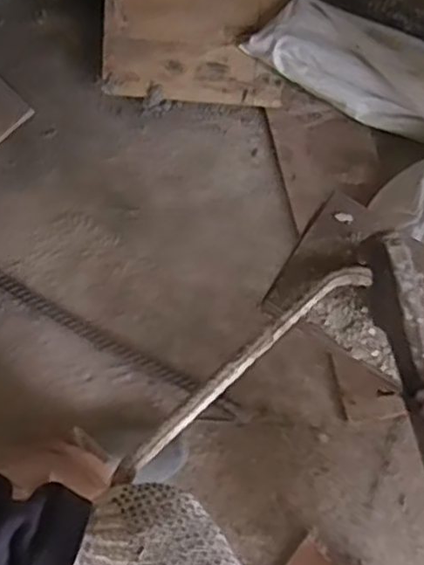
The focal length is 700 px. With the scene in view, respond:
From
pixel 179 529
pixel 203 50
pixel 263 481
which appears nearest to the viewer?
pixel 179 529

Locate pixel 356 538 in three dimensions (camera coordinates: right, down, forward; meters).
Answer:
(0.262, 0.463, 1.313)

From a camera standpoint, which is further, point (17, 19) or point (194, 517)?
point (17, 19)

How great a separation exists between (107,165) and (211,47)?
12.75 inches

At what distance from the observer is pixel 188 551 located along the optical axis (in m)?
0.32

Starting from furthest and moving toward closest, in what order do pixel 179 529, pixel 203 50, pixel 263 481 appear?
pixel 203 50
pixel 263 481
pixel 179 529

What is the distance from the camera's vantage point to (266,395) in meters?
1.35

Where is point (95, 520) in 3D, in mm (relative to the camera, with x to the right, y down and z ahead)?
(-53, 108, 322)

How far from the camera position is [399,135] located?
1400mm

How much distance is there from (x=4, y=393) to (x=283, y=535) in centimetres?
56.2

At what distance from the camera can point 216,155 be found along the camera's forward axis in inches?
56.24

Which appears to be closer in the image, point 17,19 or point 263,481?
point 263,481

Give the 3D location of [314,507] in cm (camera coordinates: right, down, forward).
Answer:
(18.1, 39.7, 127.3)

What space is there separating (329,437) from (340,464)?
0.05 m

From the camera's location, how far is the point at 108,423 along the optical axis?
1.32m

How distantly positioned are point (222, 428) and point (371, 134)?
65.4cm

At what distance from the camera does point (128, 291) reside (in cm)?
137.1

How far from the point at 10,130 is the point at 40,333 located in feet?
1.44

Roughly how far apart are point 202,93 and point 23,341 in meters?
0.62

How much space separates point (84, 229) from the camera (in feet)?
4.56

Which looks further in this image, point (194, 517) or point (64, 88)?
point (64, 88)

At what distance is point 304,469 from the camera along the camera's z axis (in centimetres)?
133.4

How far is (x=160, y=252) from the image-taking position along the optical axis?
1.41m
